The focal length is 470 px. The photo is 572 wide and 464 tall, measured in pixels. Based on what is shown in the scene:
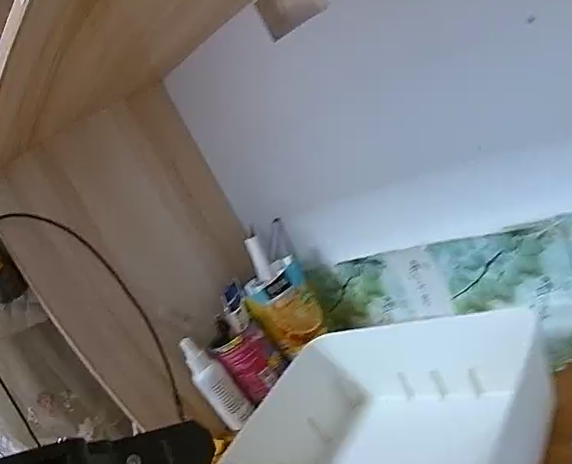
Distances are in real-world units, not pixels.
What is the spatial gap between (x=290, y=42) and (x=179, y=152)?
0.23m

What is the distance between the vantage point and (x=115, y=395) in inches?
20.26

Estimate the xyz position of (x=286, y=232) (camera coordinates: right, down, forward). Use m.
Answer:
(0.000, 0.001, 0.645)

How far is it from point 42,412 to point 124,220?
10.14 inches

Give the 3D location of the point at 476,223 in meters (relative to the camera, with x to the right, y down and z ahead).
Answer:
(0.195, -0.013, 0.462)

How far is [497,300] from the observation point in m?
0.48

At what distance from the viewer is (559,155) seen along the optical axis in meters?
0.37

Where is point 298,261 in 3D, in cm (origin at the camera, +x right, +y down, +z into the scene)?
(1.8, 4.1, 65.7)

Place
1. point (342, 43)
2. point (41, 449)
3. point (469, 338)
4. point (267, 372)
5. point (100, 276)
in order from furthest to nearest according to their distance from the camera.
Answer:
point (267, 372) → point (100, 276) → point (342, 43) → point (469, 338) → point (41, 449)

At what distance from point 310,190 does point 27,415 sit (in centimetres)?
45.2

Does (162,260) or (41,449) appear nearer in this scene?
(41,449)

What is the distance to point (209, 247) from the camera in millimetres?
649

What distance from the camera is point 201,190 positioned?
66.1 cm

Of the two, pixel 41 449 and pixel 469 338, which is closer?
pixel 41 449

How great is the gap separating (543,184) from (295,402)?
31.8cm

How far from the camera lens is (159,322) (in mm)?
574

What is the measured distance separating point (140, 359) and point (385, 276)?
321mm

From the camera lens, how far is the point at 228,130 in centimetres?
61.9

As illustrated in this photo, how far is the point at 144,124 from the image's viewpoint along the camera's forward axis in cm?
62.0

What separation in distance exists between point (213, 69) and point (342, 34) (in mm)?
193

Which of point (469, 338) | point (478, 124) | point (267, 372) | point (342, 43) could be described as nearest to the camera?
point (469, 338)

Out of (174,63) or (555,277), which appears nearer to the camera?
(555,277)

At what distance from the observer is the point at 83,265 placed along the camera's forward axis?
0.53m
